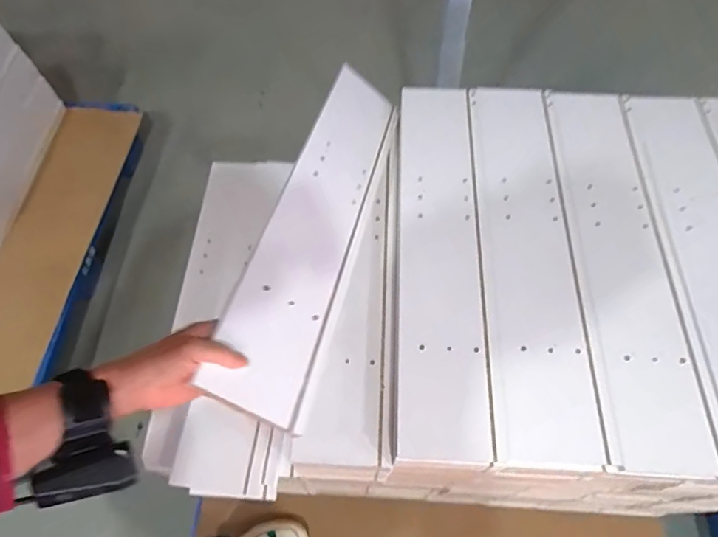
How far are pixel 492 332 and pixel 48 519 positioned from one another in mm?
981

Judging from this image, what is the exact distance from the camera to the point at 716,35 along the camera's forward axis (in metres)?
1.647

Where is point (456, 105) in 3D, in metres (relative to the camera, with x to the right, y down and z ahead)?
(0.151, -0.252, 0.745)

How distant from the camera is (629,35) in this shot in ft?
5.712

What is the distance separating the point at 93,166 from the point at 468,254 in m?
1.293

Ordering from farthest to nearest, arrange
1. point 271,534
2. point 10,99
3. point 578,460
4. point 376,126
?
point 10,99, point 271,534, point 376,126, point 578,460

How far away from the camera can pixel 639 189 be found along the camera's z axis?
0.674 metres

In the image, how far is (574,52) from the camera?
1.857m

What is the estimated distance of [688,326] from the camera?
581 mm

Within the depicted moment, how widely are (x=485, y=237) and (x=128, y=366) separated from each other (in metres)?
0.451

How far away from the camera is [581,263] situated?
0.621m

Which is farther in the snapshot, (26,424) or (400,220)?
(400,220)

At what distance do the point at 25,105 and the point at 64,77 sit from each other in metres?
0.430

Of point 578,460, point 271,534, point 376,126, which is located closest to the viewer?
point 578,460

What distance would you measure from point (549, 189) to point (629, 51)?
1.487 metres

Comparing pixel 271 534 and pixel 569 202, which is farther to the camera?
pixel 271 534

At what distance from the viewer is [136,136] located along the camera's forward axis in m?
1.461

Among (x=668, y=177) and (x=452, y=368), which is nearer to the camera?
(x=452, y=368)

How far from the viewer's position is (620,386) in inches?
21.72

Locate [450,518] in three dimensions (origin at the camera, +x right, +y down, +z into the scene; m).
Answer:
(0.190, 0.519, 0.997)

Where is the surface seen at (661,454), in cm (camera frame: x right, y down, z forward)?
(32.3, 19.9, 51.4)

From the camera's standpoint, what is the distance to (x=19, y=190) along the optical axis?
118.8cm

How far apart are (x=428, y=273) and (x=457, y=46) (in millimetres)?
721
